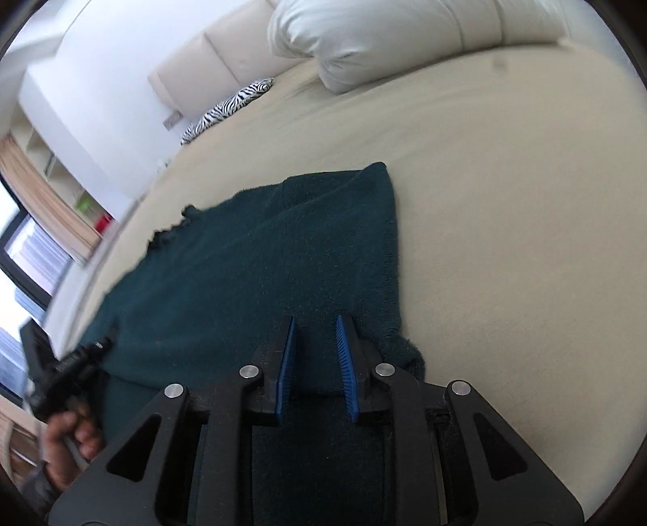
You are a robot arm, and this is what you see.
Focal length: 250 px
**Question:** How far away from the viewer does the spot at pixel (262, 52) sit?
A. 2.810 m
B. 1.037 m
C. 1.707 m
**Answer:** B. 1.037 m

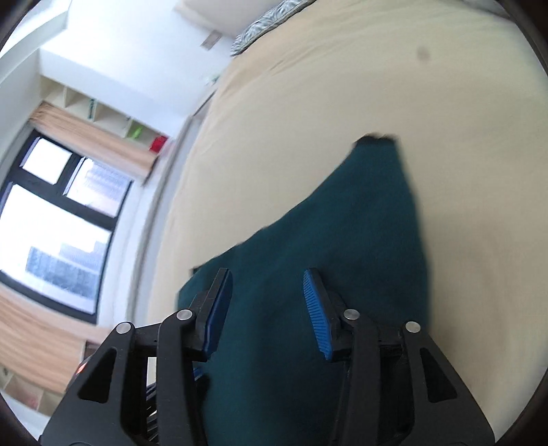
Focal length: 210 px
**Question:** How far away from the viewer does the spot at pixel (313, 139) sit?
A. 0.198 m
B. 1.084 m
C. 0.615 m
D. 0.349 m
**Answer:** A. 0.198 m

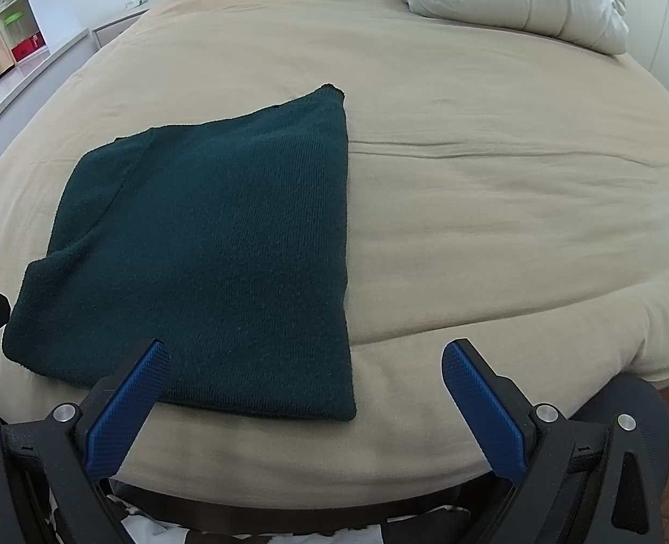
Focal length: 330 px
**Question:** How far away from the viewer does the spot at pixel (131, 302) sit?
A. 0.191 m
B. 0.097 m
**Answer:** A. 0.191 m

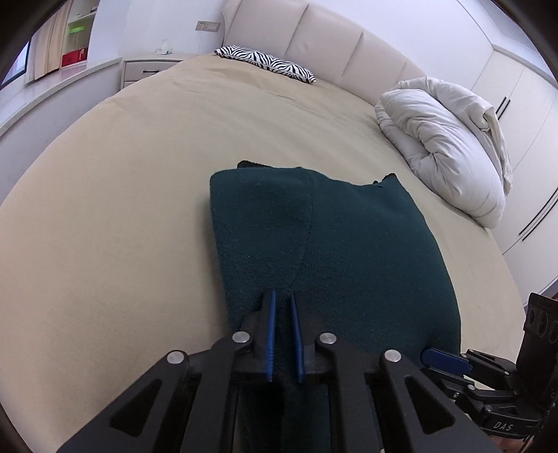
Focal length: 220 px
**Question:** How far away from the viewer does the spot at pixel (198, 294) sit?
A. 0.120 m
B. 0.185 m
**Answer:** A. 0.120 m

